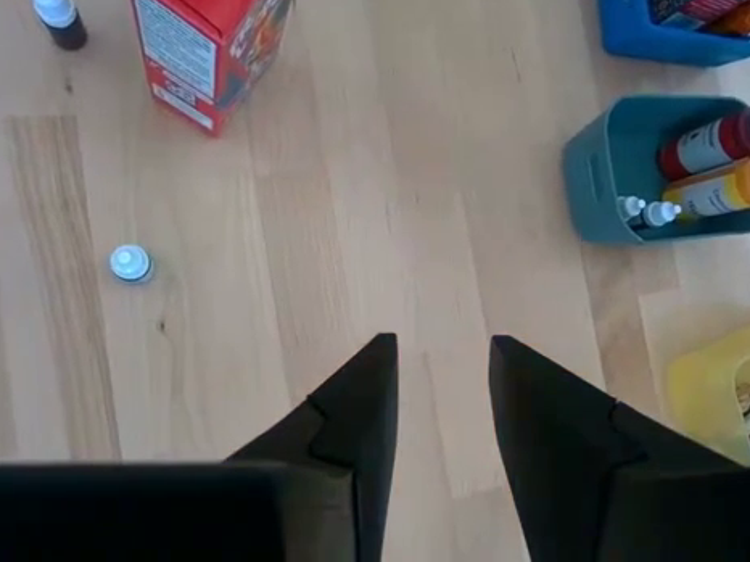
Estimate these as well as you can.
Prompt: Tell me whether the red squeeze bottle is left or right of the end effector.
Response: right

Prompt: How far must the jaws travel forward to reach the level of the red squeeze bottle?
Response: about 11.2 inches

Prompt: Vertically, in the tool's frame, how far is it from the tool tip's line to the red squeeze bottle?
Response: 0.6 inches up

